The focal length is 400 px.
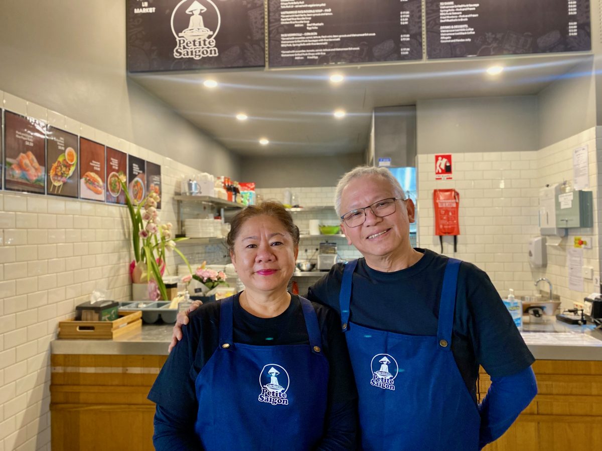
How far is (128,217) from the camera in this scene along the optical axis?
3135 mm

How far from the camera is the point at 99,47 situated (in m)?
2.75

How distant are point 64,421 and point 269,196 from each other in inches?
199

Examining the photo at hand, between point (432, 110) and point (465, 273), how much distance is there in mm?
3078

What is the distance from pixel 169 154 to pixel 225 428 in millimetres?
3222

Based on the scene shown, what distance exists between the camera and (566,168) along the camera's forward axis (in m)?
3.37

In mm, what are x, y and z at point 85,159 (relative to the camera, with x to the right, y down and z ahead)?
(-1396, -431, 2580)

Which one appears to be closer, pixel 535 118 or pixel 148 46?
pixel 148 46

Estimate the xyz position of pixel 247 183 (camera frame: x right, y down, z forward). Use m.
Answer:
(-0.86, -0.68, 6.36)

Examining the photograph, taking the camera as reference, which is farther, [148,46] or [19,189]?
[148,46]

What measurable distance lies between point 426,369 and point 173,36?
9.65ft

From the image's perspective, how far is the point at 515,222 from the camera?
390cm

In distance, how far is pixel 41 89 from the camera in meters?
2.22

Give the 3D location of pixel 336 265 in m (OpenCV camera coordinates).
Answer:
(0.14, 0.16, 1.60)

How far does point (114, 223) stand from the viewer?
293cm

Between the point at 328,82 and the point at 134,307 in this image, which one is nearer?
the point at 134,307

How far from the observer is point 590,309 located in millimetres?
2816

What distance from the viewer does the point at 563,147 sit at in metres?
3.39

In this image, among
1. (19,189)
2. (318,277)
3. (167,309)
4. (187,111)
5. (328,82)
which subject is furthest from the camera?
(318,277)

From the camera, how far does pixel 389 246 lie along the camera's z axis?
1331 millimetres

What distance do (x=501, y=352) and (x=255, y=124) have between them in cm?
405

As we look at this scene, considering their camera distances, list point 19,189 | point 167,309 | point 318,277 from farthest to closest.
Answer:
point 318,277 > point 167,309 > point 19,189

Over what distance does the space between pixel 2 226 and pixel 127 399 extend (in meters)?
1.18
